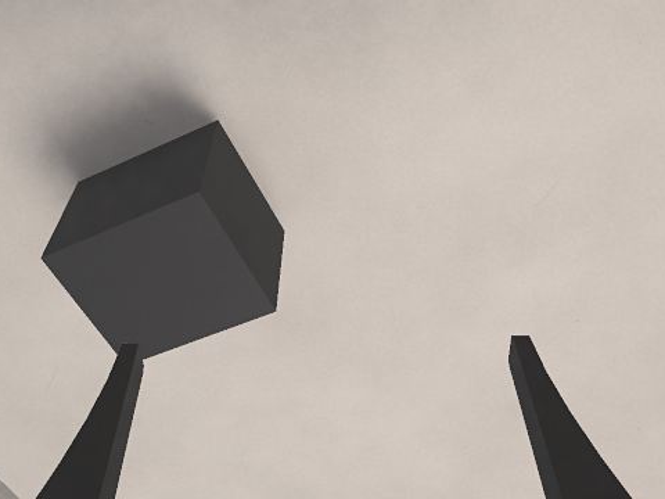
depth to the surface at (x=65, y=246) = 19.4 cm.
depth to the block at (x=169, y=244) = 19.2 cm.
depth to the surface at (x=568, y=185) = 22.1 cm.
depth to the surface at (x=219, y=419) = 27.0 cm.
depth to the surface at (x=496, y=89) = 20.7 cm.
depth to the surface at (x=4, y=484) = 28.9 cm.
